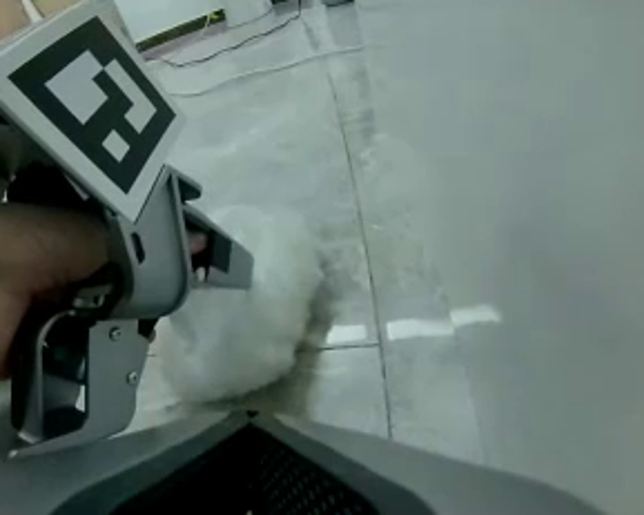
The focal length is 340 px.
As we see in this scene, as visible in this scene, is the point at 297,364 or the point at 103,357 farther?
the point at 297,364

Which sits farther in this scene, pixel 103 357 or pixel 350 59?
pixel 350 59

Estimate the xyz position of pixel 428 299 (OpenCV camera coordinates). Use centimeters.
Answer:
(8.4, 3.3, 26.6)

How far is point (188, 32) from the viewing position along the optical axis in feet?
7.091

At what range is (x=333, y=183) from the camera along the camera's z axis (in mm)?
392

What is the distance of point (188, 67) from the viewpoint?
43.08 inches

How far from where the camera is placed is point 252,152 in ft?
1.591

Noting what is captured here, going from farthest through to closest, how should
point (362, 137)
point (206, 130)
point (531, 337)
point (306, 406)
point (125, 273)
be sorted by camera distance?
point (206, 130)
point (362, 137)
point (306, 406)
point (531, 337)
point (125, 273)

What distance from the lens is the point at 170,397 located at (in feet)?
0.765

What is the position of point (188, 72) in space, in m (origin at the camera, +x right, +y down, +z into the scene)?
(-0.449, -0.662, 1.034)

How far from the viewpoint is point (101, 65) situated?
8.9 centimetres

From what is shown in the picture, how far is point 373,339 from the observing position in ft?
0.818

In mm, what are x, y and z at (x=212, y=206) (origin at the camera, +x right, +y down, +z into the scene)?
(-136, -66, 406)

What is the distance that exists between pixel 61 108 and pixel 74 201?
43 mm

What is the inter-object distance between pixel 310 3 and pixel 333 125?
1695mm

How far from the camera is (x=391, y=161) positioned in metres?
0.404

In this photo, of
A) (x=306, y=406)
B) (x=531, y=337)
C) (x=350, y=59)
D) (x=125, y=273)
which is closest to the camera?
(x=125, y=273)

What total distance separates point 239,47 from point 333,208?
1101mm

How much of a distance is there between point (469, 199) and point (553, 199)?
0.082 meters

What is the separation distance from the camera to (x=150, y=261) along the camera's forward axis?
0.345ft

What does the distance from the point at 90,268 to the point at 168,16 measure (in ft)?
9.444

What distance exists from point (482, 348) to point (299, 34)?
3.946 feet
